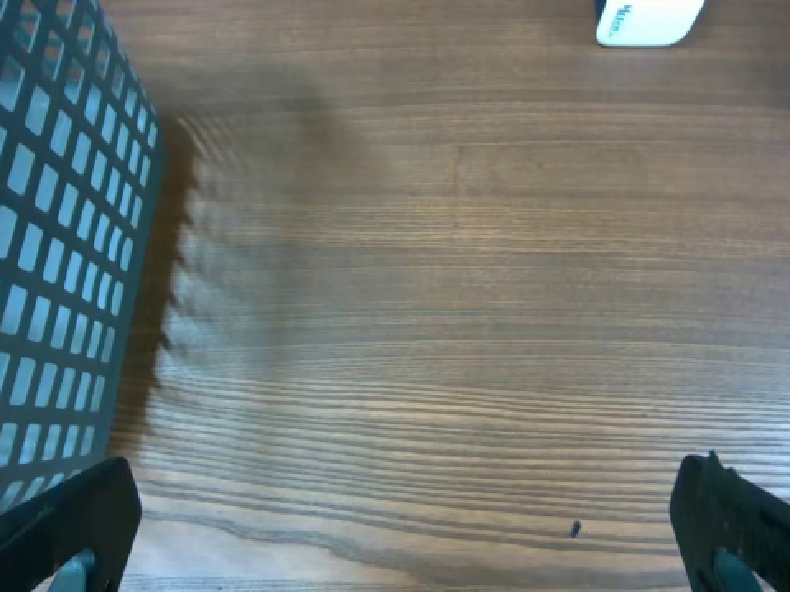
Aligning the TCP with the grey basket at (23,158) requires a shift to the left.
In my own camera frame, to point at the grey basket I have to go up.
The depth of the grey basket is 28.4 cm.
